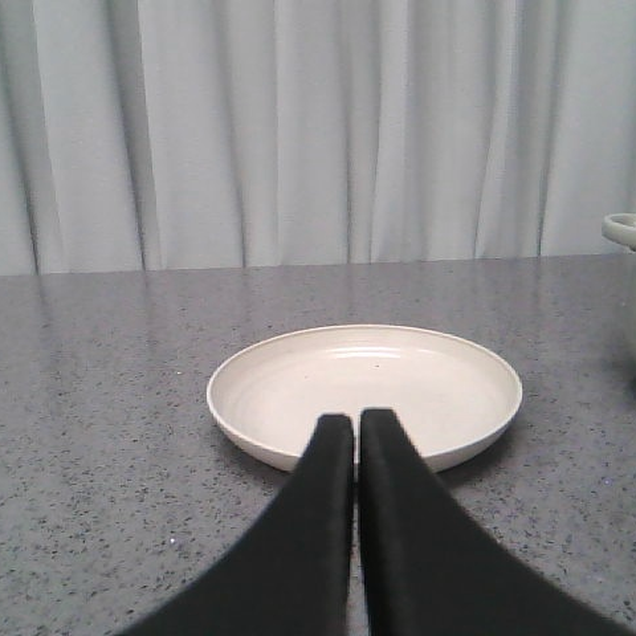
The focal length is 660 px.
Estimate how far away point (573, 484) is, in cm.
35.7
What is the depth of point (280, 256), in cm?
81.1
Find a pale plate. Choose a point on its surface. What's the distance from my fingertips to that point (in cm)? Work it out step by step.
Where the fingertips would meet: pixel (354, 456), depth ≈ 12.0 cm
Pale plate: pixel (455, 396), depth ≈ 44.0 cm
Forward = object depth − fingertip depth = 44.0 − 12.0 = 32.0 cm
Right of the fingertips ≈ 6.8 cm
Down from the fingertips ≈ 4.0 cm
Distance = √(forward² + right² + down²) = √(32.0² + 6.8² + 4.0²) = 33.0 cm
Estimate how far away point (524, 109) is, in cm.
78.0
